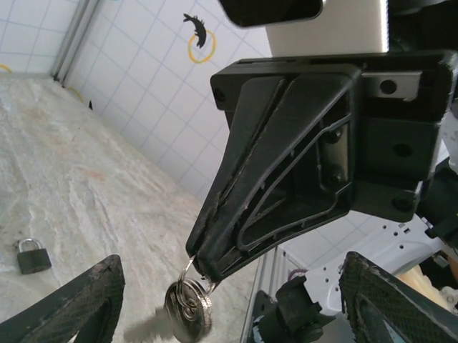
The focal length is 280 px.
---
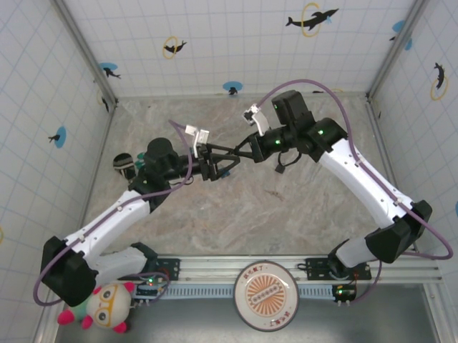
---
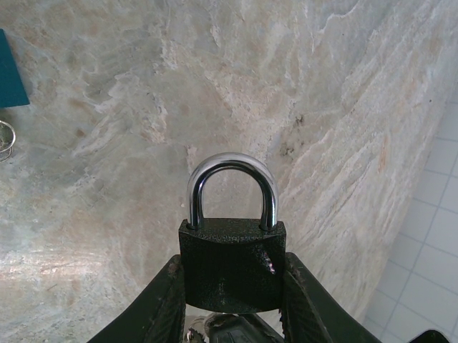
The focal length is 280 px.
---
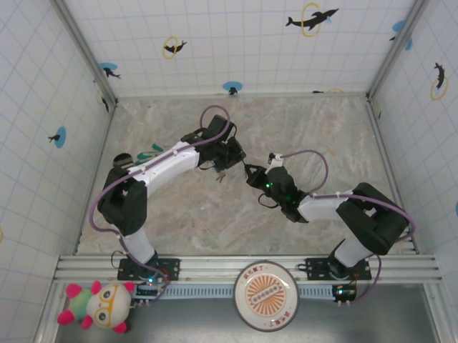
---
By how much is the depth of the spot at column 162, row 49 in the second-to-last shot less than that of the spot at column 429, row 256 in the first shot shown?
17.5 cm.
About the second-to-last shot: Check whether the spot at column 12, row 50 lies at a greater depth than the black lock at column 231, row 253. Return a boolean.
True
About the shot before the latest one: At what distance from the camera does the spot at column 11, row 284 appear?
16.8 cm.
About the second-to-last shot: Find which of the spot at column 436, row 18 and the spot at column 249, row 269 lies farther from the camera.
The spot at column 436, row 18.
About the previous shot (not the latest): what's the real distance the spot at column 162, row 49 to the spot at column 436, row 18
42.5 cm.
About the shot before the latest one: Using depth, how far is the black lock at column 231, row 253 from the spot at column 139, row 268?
15.7 cm.
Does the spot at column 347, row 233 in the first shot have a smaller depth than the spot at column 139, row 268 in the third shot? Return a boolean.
False
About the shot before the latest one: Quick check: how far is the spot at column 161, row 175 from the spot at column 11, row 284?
11.2 cm.
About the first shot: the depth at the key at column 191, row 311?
8.6 cm.
